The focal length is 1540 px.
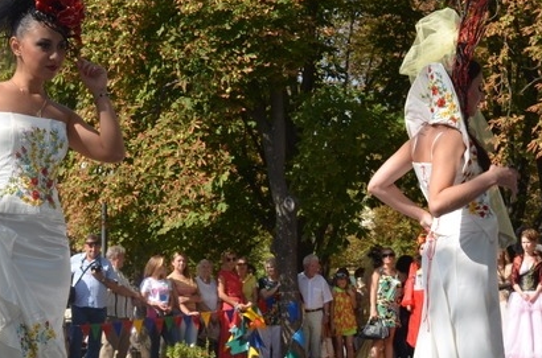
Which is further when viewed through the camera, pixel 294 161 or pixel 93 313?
pixel 294 161

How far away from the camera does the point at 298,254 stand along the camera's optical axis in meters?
30.2

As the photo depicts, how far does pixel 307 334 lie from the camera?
24.0 m

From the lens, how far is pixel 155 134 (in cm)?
2771

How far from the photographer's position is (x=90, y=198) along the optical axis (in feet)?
93.8

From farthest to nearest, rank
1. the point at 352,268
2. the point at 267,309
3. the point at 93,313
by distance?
1. the point at 352,268
2. the point at 267,309
3. the point at 93,313

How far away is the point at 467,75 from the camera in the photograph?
8.00 metres

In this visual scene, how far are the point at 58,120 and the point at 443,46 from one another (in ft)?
6.82

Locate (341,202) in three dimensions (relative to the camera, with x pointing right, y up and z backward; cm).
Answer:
(137, -46, -2965)

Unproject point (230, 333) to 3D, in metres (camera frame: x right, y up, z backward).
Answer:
(-0.62, -2.36, -23.41)

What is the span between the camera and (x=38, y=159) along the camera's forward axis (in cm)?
720

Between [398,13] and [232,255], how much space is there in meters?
9.72

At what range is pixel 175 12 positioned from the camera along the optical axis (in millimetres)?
28233

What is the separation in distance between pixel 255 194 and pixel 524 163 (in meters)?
5.46

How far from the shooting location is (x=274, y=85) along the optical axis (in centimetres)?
2935

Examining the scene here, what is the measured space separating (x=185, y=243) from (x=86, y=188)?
289cm

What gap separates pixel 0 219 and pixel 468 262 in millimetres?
2362

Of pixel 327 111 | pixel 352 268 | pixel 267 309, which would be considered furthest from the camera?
pixel 352 268

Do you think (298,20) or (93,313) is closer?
(93,313)

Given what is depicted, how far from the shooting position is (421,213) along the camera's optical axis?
26.3 ft

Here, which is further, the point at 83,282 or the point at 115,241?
the point at 115,241

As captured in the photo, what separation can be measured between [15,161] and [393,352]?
16925mm

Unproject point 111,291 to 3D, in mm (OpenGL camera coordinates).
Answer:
(-2200, -1552, -21173)
